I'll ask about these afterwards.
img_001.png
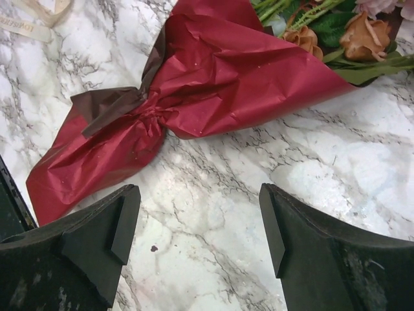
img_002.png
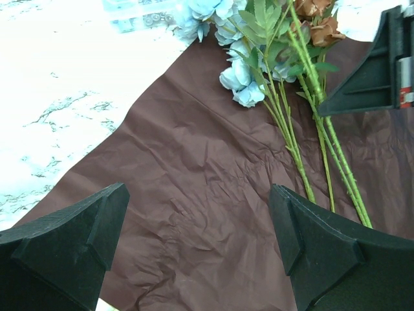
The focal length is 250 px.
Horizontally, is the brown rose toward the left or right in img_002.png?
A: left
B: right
B: right
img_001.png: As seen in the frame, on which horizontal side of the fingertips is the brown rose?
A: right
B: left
A: right
